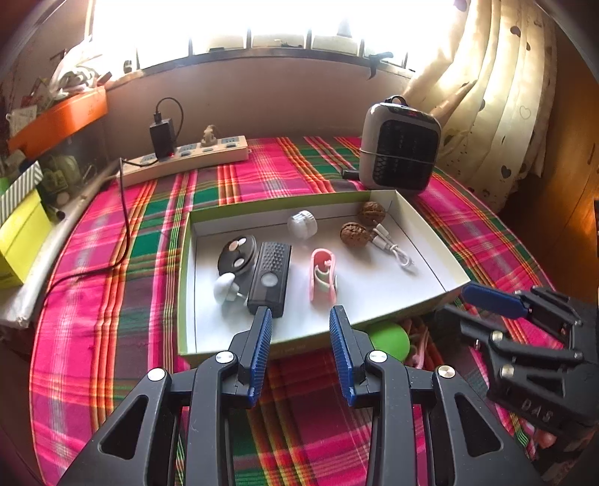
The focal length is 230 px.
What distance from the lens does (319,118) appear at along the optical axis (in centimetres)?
50.0

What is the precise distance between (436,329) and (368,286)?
0.249 ft

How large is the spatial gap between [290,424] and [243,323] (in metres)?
0.084

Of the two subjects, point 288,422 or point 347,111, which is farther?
point 347,111

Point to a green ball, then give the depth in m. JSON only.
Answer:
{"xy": [389, 340], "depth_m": 0.135}

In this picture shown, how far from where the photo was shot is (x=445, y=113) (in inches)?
15.67

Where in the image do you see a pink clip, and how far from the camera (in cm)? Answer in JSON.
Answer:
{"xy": [323, 275], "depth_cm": 18.9}

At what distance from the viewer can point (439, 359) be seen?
0.152m

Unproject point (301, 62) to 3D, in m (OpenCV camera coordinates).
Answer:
(0.005, -0.439, 0.394)

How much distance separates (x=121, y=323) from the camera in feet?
0.504

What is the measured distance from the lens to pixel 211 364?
0.238 feet

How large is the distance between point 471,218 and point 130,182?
59.0 centimetres

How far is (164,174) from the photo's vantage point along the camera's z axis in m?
0.331

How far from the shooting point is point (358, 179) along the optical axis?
0.340 meters

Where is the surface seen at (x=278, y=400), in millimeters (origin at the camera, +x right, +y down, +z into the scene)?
(-14, 98, 132)

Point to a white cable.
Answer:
(395,252)

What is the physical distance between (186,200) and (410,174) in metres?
0.313

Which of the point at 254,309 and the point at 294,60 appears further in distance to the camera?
the point at 294,60

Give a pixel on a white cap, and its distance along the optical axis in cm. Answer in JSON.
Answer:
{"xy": [302, 223], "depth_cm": 21.6}

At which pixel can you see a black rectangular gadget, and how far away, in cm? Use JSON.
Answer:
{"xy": [270, 275], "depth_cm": 17.5}

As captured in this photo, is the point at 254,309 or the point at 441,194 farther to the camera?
the point at 441,194

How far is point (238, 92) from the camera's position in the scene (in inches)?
16.48

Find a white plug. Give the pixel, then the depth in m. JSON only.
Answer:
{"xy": [225, 286], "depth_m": 0.164}
